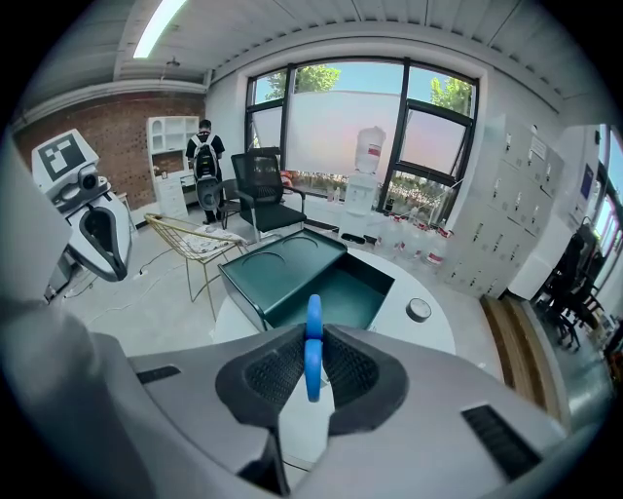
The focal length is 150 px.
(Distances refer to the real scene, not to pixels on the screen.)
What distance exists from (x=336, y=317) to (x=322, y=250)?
147mm

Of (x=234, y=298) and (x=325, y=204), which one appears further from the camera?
(x=325, y=204)

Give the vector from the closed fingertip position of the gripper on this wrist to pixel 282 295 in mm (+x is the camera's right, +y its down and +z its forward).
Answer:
(-43, 20, 110)

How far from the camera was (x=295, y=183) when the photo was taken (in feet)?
8.535

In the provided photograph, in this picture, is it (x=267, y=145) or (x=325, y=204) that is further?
(x=267, y=145)

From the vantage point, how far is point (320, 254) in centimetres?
32.2

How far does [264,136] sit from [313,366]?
11.030 feet

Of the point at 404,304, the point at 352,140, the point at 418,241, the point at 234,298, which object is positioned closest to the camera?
the point at 234,298

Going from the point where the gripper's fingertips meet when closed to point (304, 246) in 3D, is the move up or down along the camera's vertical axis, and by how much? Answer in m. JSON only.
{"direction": "up", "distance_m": 0.059}

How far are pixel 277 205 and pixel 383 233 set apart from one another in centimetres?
129.8

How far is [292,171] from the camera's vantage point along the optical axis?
249.2cm

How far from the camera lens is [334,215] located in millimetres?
2209

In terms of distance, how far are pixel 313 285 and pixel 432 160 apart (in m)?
2.464

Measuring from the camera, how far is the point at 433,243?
1.492 m

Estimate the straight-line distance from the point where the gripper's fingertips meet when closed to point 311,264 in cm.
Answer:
18.4

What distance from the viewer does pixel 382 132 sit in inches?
49.97

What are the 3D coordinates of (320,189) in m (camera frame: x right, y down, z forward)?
(0.100, -1.040, 2.478)

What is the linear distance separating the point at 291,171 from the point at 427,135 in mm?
2266

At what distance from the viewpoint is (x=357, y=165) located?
1.522 metres

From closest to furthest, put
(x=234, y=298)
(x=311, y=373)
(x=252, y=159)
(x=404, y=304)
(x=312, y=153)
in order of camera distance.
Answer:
(x=311, y=373)
(x=234, y=298)
(x=404, y=304)
(x=252, y=159)
(x=312, y=153)

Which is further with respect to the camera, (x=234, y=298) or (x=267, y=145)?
(x=267, y=145)

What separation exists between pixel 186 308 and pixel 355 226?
75.15 inches

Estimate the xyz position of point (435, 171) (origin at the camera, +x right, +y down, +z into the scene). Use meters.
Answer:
(1.683, -1.083, 1.561)

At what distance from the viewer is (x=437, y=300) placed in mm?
1231

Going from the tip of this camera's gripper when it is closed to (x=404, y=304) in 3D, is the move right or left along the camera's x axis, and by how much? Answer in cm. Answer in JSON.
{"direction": "right", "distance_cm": 22.4}

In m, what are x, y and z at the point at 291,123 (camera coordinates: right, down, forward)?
(-0.407, -2.164, 2.062)

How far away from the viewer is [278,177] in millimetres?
1551
